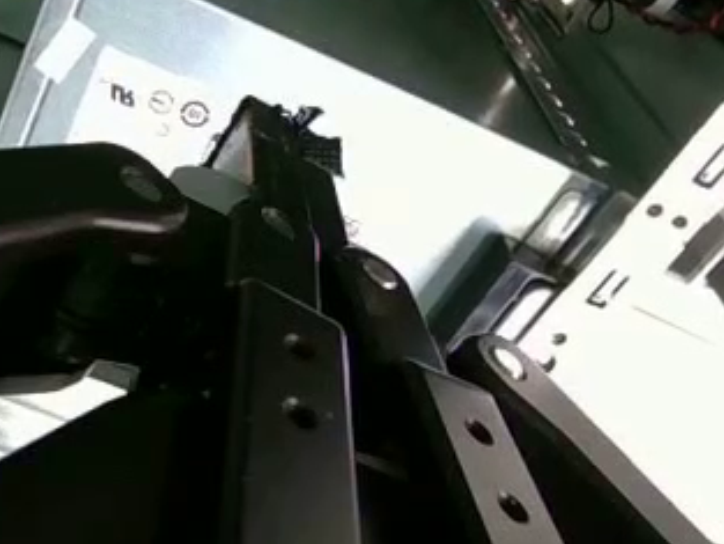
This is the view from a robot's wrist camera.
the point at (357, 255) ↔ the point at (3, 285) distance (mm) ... 54
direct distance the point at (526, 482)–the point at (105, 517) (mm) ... 42
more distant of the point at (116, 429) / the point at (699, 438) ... point at (699, 438)
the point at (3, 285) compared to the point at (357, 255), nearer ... point at (3, 285)
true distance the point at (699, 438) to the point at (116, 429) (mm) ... 479
